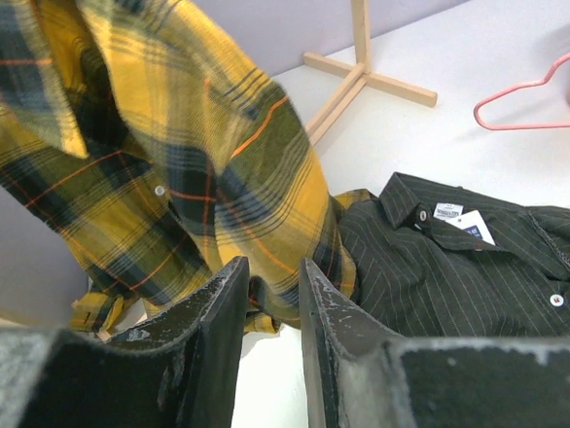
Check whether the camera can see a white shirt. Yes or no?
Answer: no
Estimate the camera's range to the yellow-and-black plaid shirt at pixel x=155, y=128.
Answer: ~19.5 cm
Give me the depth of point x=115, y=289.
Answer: ~52.5 cm
